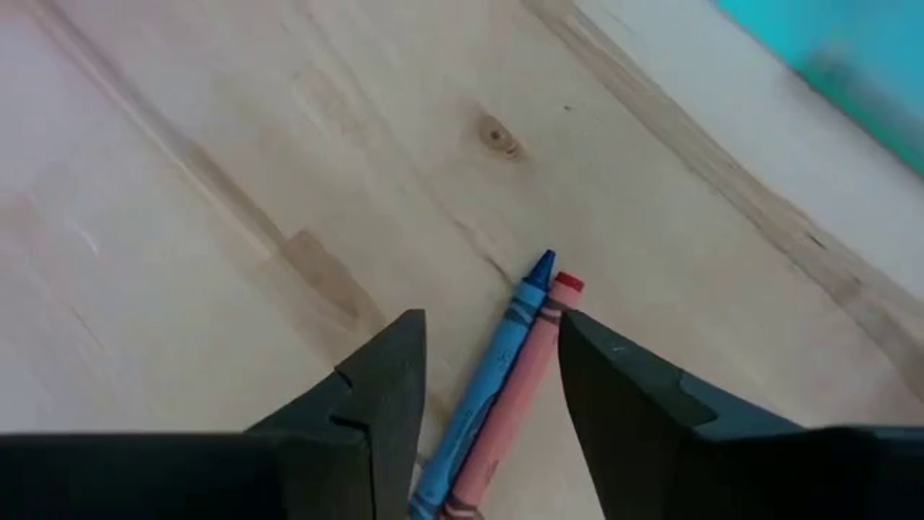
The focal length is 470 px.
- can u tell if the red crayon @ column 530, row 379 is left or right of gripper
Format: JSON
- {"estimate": "right"}
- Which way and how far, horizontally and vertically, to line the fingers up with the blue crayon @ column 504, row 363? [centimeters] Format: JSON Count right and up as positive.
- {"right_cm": 0.3, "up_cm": -2.0}
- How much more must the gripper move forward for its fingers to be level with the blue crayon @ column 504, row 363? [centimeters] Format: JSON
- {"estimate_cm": 2.0}
